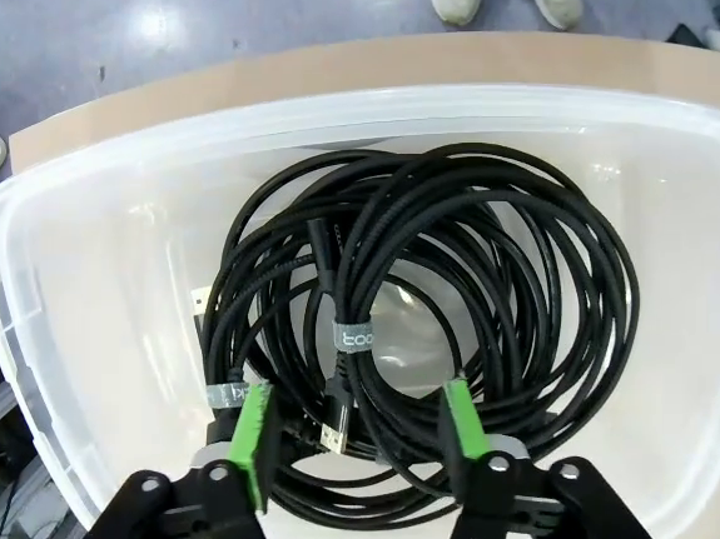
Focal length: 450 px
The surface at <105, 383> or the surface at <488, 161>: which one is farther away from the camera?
The surface at <105, 383>
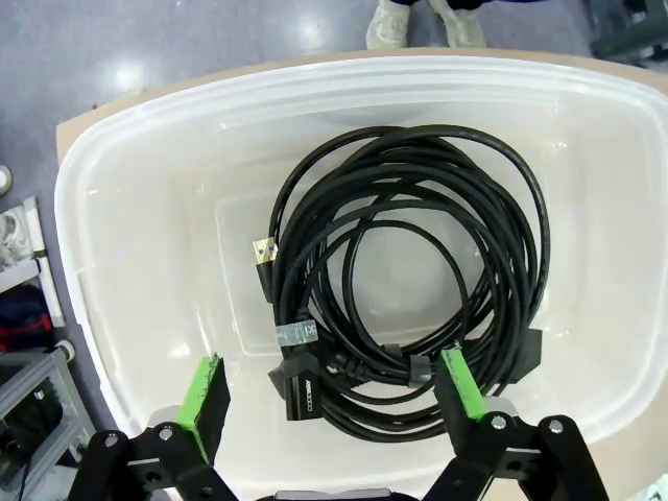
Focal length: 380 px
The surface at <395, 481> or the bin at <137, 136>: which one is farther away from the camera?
The surface at <395, 481>
